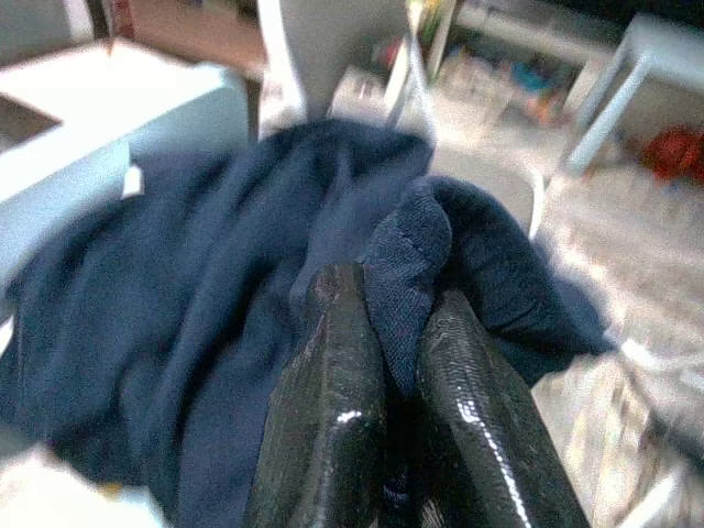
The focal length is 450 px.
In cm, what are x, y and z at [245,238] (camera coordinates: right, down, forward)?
(-4.1, -0.9, 16.7)

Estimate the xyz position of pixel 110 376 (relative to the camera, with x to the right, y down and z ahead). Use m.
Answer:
(-0.087, 0.040, 0.156)

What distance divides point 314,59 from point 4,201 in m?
0.333

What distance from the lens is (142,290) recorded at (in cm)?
16.7

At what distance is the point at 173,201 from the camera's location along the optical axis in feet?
0.614

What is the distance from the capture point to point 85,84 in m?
0.774

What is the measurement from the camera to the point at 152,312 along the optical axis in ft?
0.538

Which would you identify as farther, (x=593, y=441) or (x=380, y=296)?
(x=593, y=441)

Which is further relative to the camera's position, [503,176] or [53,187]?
[503,176]

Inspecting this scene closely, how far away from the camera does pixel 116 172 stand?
13.17 inches

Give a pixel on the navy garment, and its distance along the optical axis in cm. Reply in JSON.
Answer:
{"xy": [221, 275], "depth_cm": 15.9}

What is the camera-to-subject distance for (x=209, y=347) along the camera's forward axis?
151 mm

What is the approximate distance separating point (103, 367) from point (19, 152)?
20.6 cm

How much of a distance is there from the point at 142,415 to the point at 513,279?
0.127 metres

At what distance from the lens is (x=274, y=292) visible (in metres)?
0.158

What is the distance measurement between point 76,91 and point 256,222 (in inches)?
30.80

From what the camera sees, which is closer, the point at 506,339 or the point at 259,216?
the point at 506,339

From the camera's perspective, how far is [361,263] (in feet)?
0.290
